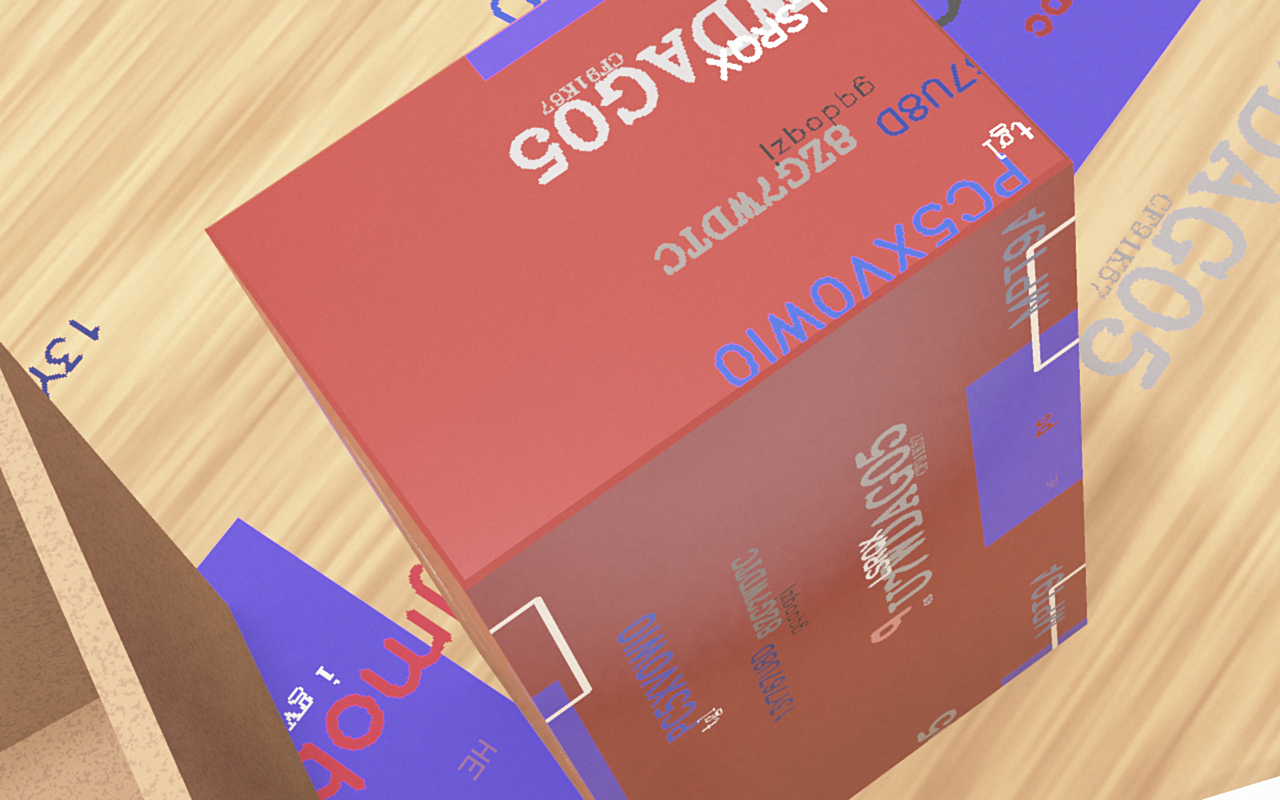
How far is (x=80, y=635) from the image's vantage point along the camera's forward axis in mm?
346

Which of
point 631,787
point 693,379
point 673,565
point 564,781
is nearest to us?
point 693,379

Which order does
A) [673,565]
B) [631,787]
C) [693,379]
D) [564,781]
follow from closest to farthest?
[693,379]
[673,565]
[631,787]
[564,781]

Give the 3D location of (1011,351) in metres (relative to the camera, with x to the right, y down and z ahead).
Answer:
(0.051, -0.007, 0.338)

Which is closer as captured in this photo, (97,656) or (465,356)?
(465,356)

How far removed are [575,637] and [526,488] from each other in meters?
0.032

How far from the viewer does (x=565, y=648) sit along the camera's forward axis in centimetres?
32.3

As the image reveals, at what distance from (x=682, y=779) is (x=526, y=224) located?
0.355ft

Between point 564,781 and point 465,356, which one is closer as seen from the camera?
point 465,356

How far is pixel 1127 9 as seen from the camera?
50.4 centimetres

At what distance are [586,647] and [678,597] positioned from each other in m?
0.015

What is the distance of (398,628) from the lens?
47.0 centimetres

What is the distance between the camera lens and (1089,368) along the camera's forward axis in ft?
1.541

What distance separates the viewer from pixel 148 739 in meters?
0.337

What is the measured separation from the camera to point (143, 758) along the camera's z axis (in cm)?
33.6

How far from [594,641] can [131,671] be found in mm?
66

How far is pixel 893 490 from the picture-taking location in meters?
0.349

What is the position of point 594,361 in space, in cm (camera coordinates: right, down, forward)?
(-0.6, -0.5, 30.5)

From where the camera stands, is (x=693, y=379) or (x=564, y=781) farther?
(x=564, y=781)

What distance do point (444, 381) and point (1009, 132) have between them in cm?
7.7

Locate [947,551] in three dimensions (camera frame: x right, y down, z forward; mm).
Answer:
(47, 23, 379)

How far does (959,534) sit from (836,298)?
84 mm

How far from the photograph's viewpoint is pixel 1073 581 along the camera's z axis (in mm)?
424
